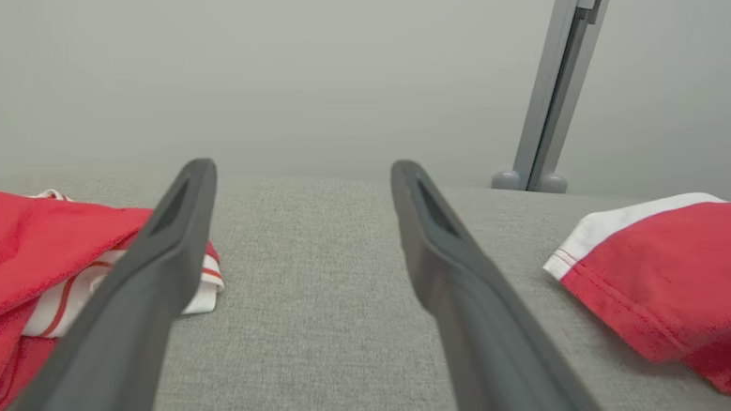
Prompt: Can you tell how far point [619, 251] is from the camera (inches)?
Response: It's about 10.7 inches away.

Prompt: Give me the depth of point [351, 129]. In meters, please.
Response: 0.682 meters or so.

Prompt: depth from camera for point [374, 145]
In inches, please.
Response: 27.5 inches from the camera.

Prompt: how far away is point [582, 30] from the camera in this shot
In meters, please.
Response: About 0.617 meters from the camera.

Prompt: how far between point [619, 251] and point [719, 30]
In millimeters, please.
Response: Just about 536 millimeters.

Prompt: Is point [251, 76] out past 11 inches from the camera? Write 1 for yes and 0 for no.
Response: 1

